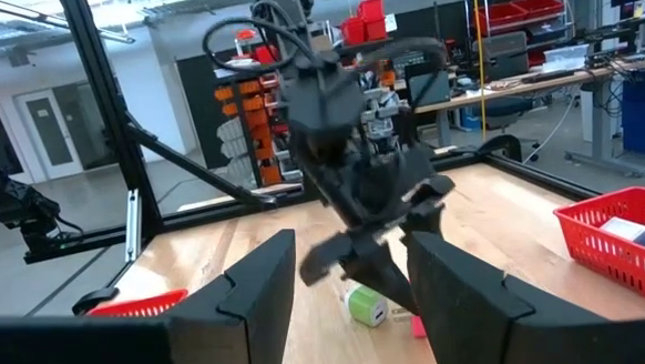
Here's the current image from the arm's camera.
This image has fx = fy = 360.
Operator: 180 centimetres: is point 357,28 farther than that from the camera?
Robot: Yep
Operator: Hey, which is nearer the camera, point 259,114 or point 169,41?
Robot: Point 259,114
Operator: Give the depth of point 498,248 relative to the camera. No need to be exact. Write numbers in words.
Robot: Forty-five centimetres
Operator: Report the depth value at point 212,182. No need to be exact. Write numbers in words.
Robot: Seventy-two centimetres
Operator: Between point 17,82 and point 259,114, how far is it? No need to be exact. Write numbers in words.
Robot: Three hundred twenty-six centimetres
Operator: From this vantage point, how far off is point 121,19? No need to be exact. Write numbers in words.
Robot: Three hundred ninety-five centimetres
